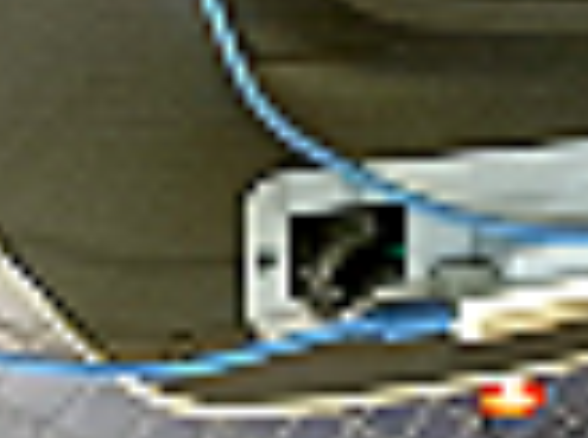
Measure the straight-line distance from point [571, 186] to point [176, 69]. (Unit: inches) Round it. around 5 in
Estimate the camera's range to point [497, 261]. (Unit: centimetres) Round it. around 30 cm
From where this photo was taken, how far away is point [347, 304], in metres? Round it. around 0.29 m
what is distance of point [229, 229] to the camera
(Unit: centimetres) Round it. around 28 cm
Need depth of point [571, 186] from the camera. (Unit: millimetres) around 313 mm
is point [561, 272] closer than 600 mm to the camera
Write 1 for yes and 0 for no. 1
